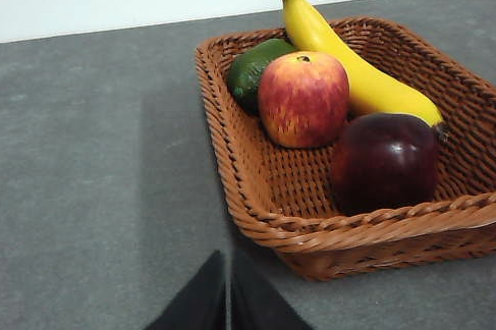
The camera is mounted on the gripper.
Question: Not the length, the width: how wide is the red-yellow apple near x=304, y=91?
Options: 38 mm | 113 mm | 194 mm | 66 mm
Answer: 66 mm

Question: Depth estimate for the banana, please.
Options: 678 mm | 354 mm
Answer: 354 mm

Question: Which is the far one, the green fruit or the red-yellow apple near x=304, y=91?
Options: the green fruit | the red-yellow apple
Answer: the green fruit

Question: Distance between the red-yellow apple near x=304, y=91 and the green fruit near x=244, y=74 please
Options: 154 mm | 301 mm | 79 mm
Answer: 79 mm

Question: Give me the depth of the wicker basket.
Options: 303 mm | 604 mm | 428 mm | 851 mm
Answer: 303 mm

